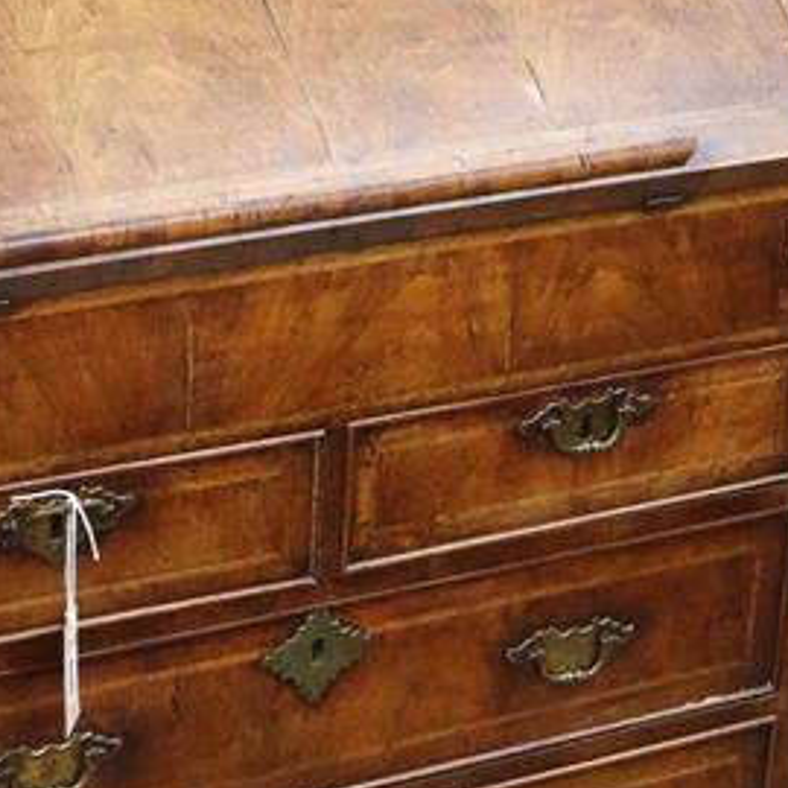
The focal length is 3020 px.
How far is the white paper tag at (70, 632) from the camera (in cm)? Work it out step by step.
Edge pixels: (26, 496), (74, 741)
True size ≈ 17.1 cm
Size in pixels = sqrt((74 - 26)^2 + (741 - 496)^2) = 250 px
Depth = focal length * true size / size in pixels = 3020 * 17.1 / 250 = 206.6 cm
